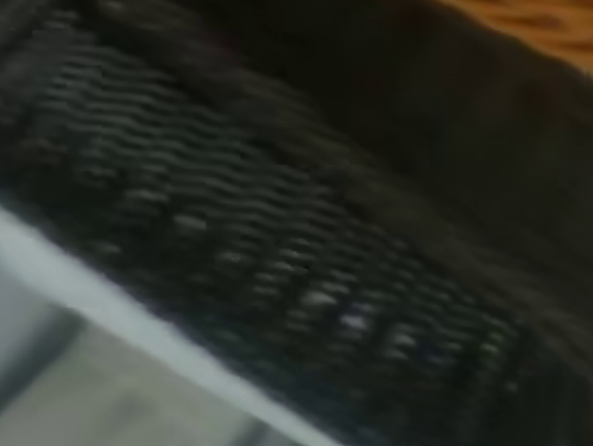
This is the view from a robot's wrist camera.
Question: Which one's nearer, the spot at pixel [516, 169] or the black basket seen at [247, 176]?
a) the spot at pixel [516, 169]
b) the black basket seen at [247, 176]
Answer: a)

Question: Along the viewing direction, how far away is the spot at pixel [254, 198]?
a) 484 mm
b) 327 mm
Answer: a)

Question: How far away does the spot at pixel [418, 215] sit from the point where this was shot?
a) 1248 mm
b) 634 mm
c) 323 mm
d) 164 mm
Answer: c)

Question: Give me the direct distance from the black basket seen at [247, 176] to the spot at pixel [418, 215].
a) 117 mm
b) 248 mm
c) 362 mm
d) 170 mm
Answer: d)

